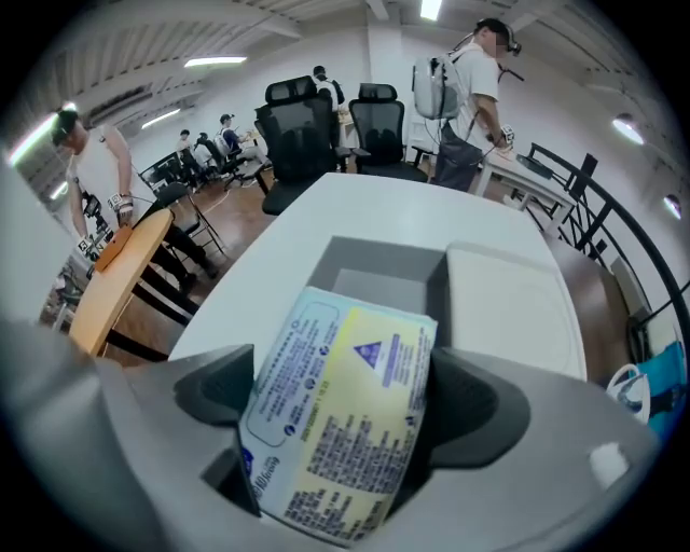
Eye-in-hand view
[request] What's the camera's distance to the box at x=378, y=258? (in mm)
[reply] 179 millimetres.
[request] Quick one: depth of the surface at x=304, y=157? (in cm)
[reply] 100.8 centimetres.
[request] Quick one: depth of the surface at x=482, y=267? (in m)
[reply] 0.118 metres.
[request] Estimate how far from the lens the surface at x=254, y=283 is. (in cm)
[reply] 21.8 centimetres.
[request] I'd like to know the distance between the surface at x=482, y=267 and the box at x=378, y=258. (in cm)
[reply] 10.3 centimetres.
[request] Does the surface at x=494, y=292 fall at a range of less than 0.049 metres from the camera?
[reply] No.
